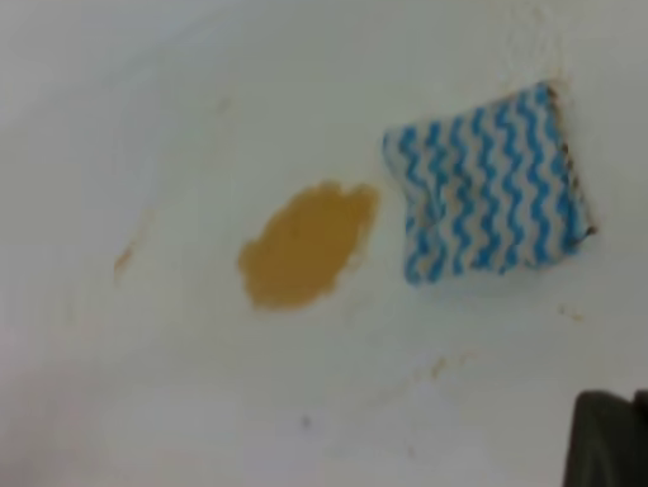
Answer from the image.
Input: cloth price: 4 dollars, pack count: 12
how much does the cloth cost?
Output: the cloth costs 4 dollars.
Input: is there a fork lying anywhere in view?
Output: no, no fork here
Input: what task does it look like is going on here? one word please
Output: cleaning
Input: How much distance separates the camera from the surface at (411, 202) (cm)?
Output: 41.4
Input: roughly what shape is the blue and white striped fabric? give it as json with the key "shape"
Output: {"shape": "square"}
